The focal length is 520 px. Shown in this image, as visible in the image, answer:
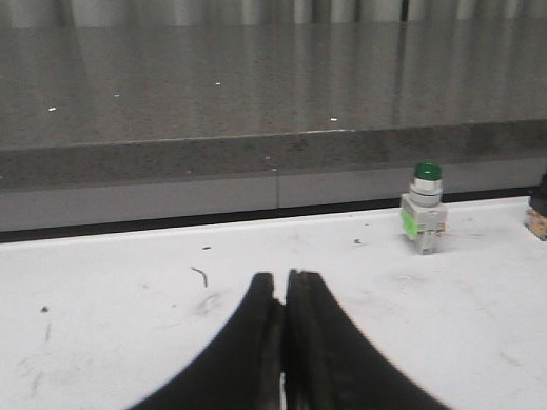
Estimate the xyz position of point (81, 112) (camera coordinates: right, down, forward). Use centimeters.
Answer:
(-20.5, -10.0, 56.1)

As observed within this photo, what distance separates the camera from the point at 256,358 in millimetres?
82

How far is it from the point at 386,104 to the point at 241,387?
544 millimetres

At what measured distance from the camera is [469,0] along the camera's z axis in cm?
111.5

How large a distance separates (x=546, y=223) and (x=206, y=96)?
1.287 feet

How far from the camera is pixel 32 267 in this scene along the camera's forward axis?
474 millimetres

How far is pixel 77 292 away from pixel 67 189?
0.111 meters

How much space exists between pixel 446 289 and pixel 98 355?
281 millimetres

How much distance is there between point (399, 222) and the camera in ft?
1.763

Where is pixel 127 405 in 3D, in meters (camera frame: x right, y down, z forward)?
(-0.093, 0.127, 0.338)

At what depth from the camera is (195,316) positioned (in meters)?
0.413

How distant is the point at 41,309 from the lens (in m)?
0.423

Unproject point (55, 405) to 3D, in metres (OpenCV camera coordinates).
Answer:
(-0.138, 0.127, 0.339)

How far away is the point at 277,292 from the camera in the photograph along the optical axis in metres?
0.441

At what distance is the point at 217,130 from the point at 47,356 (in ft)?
0.815

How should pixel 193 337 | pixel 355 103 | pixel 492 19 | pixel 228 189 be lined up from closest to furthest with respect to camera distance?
pixel 193 337 < pixel 228 189 < pixel 355 103 < pixel 492 19

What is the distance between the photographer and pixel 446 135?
0.528m

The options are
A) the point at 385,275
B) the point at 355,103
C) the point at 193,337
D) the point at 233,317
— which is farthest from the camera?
the point at 355,103

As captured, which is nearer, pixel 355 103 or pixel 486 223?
pixel 486 223

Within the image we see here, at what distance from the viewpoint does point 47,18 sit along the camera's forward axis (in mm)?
1033

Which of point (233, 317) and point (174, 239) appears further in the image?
point (174, 239)

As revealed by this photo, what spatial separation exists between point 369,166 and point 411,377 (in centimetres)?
24.9
